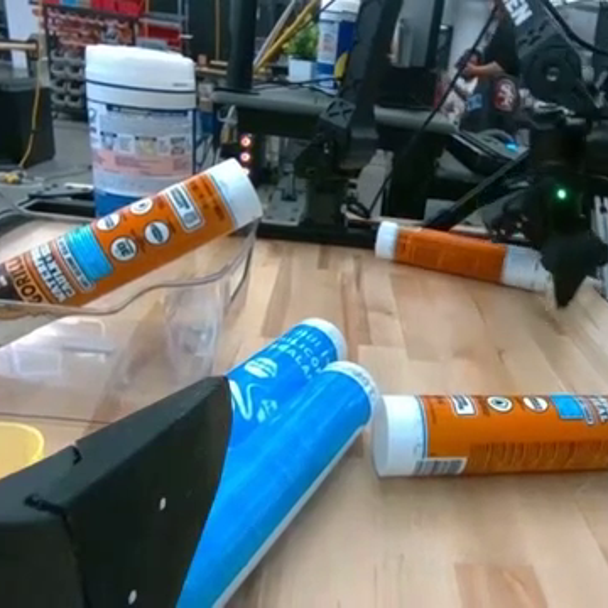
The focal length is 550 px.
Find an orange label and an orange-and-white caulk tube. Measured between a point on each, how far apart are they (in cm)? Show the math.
Orange label: at (527, 433), depth ~ 32.7 cm
Orange-and-white caulk tube: at (103, 254), depth ~ 34.7 cm
Difference in the image plane ~ 28.6 cm
Depth difference = 34.7 - 32.7 = 2.0 cm
Total distance = sqrt(difference in the image plane**2 + depth difference**2) = sqrt(28.6**2 + 2.0**2) = 28.7 cm
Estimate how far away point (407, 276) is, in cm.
64.6
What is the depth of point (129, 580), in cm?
7.1
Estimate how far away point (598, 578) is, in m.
0.285
